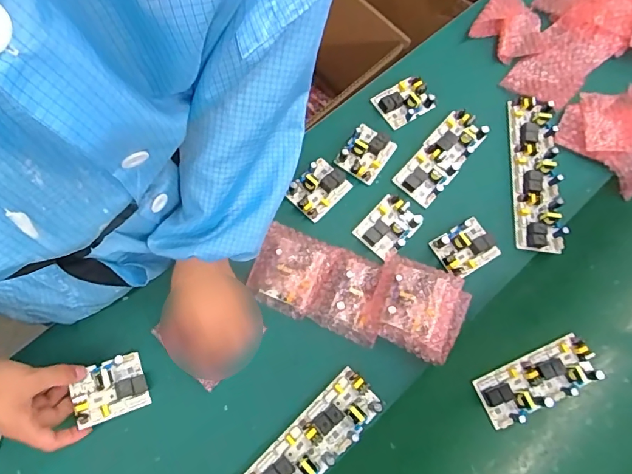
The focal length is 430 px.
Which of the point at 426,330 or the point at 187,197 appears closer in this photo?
the point at 187,197

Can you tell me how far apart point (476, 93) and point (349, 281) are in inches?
14.62

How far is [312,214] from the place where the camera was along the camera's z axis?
1.968ft

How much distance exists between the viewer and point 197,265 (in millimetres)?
466

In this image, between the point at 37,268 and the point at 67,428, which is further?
the point at 67,428

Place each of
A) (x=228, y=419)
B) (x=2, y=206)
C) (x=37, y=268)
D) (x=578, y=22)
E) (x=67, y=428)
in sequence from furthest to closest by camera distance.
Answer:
(x=578, y=22), (x=228, y=419), (x=67, y=428), (x=37, y=268), (x=2, y=206)

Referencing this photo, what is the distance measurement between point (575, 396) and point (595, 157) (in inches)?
13.95

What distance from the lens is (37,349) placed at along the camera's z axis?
48.0cm

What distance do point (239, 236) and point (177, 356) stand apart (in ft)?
0.649

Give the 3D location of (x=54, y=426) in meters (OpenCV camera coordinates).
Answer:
(-0.279, 0.203, 0.439)

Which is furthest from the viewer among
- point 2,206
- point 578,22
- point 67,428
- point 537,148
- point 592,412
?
point 578,22

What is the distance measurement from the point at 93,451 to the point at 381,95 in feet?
2.040

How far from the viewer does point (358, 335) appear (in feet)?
1.805

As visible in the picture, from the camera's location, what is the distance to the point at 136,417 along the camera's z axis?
0.499 m

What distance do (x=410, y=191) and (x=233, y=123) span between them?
1.131 feet

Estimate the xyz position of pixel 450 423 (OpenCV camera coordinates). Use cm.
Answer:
(16.8, 23.5, 56.6)

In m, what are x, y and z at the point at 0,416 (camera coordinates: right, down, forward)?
(-0.300, 0.171, 0.387)

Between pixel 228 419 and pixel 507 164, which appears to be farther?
pixel 507 164

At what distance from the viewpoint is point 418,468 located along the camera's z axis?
546mm

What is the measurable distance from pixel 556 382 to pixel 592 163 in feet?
1.090

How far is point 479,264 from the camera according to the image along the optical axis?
0.621m

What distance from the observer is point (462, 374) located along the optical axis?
58.5 centimetres

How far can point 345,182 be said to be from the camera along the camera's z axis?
0.621 m
